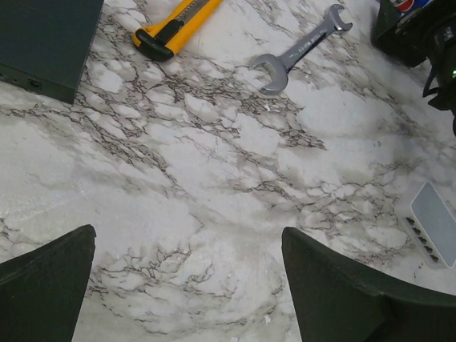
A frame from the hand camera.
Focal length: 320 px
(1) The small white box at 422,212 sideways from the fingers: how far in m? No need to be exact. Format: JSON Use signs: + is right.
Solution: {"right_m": 0.29}
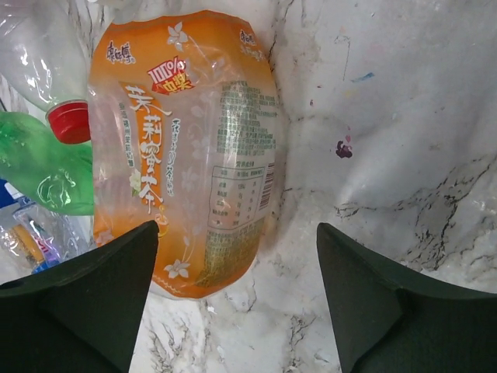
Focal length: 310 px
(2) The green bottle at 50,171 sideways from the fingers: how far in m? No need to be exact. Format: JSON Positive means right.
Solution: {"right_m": -0.15}
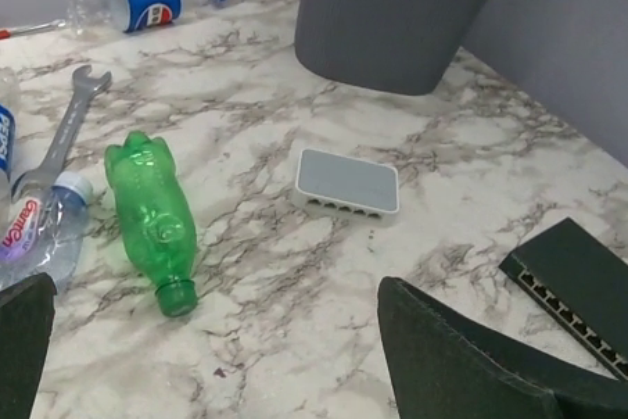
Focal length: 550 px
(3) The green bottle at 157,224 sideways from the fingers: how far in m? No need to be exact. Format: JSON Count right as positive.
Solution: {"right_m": -0.06}
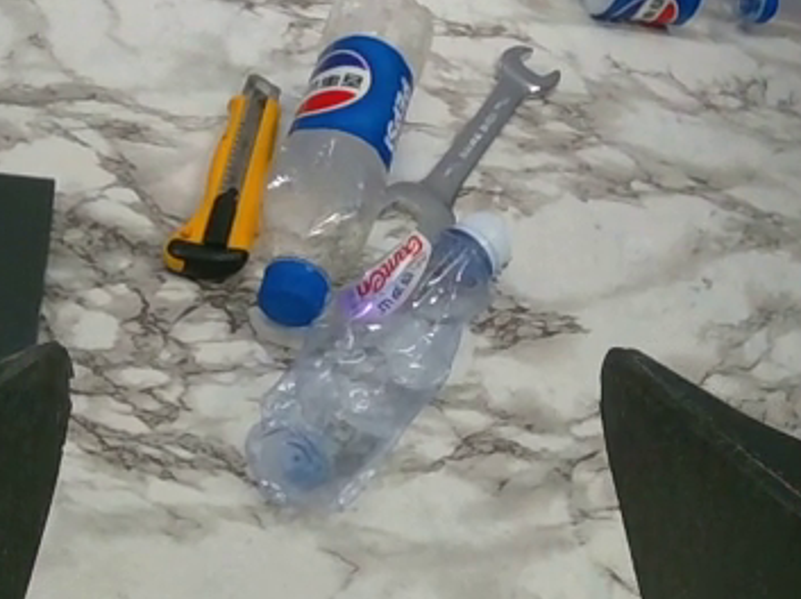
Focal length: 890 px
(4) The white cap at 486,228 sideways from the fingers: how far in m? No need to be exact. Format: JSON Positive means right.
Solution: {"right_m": 0.06}
